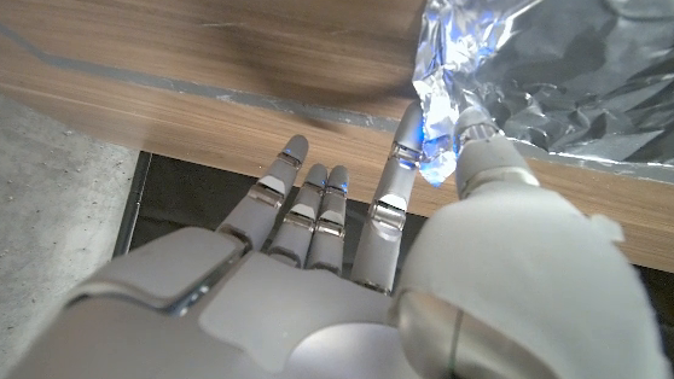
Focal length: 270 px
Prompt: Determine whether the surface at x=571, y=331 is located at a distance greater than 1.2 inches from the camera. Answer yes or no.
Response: Yes

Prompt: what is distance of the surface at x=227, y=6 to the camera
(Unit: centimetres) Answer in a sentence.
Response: The z-distance from the camera to the surface at x=227, y=6 is 13.0 centimetres.

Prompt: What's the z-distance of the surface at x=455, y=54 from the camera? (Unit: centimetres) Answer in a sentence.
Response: The distance from the camera to the surface at x=455, y=54 is 10.4 centimetres.

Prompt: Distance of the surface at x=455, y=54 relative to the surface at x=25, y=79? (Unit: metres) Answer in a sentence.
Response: From the surface at x=25, y=79 to the surface at x=455, y=54 it is 0.412 metres.

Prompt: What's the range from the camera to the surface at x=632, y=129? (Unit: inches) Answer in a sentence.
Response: Seen from the camera, the surface at x=632, y=129 lies at a depth of 4.9 inches.

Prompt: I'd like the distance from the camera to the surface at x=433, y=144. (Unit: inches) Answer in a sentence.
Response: The camera sees the surface at x=433, y=144 at a depth of 4.6 inches.

